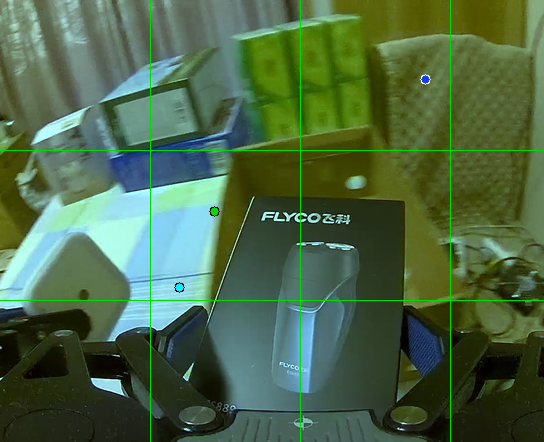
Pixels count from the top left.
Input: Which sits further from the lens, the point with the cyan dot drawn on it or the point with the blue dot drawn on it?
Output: point with the blue dot drawn on it
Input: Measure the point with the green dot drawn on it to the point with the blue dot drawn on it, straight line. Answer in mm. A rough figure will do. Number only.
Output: 540
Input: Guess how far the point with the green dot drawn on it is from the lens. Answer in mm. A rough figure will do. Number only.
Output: 642
